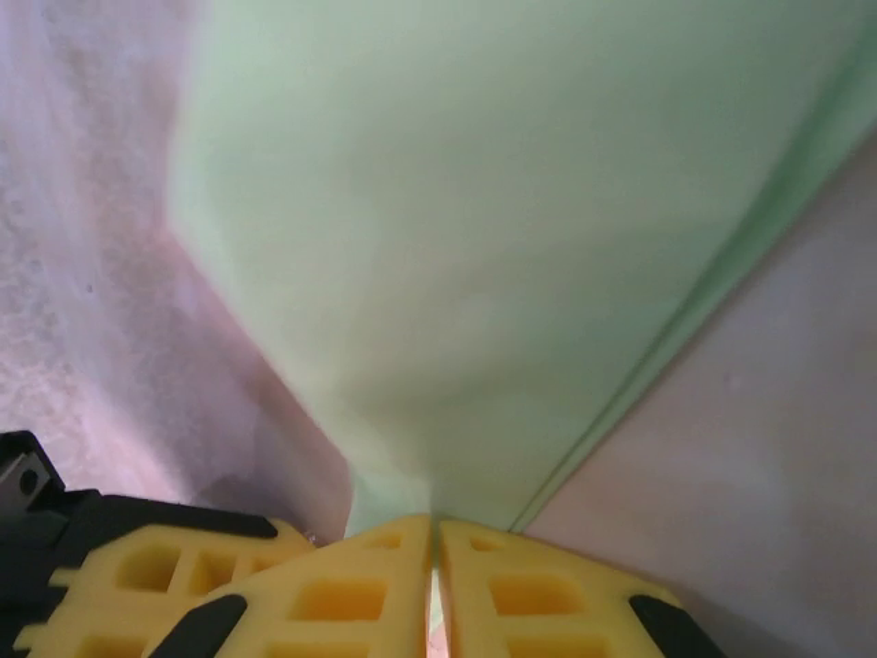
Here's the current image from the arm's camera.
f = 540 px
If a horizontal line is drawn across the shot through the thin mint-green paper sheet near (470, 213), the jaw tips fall below it.
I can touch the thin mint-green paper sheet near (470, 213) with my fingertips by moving 0.3 cm right, 5.6 cm up and 0.0 cm forward.
